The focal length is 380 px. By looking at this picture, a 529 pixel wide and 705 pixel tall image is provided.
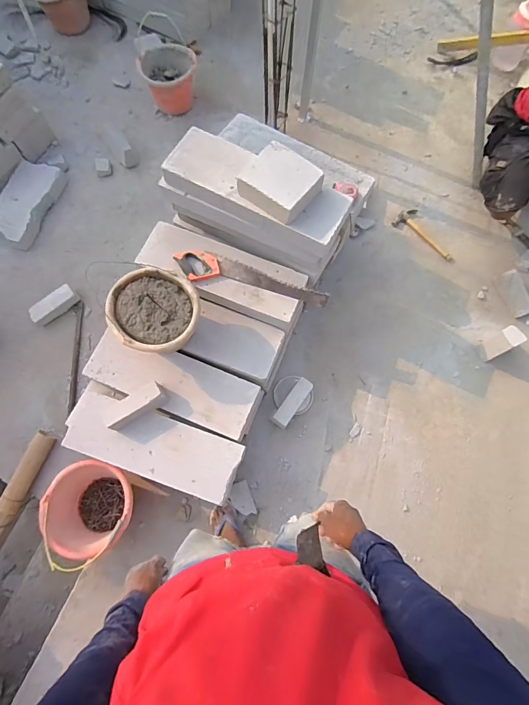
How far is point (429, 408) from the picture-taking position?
58.17 inches

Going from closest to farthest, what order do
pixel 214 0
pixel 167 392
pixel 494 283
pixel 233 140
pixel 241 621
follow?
pixel 241 621 < pixel 167 392 < pixel 233 140 < pixel 494 283 < pixel 214 0

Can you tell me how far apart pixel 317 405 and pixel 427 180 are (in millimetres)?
1191

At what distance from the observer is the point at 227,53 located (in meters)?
2.101

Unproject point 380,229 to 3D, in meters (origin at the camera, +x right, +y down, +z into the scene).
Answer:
(0.513, -0.543, 1.683)

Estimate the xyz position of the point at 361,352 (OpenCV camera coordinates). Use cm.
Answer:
(39.0, 0.1, 153.0)

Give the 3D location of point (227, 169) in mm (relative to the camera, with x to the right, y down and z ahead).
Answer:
(-116, -573, 1196)

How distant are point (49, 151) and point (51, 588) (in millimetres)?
1887

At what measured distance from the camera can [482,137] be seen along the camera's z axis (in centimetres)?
156.7

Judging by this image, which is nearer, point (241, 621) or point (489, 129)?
point (241, 621)

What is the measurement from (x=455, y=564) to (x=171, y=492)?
1.037 meters

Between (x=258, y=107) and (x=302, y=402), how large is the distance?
145.6cm

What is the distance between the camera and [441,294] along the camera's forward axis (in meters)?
1.587

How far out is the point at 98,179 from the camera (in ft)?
5.681

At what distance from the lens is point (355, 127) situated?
186.0cm

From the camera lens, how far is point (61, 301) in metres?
1.545

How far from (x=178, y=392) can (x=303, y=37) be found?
143.8 cm

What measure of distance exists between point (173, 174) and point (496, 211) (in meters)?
1.239

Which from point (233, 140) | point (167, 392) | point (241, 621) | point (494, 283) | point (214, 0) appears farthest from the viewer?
point (214, 0)

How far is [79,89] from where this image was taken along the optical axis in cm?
188.1

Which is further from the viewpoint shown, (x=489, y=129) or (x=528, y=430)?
(x=489, y=129)

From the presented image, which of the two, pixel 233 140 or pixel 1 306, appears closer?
pixel 233 140

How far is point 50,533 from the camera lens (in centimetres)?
121.9
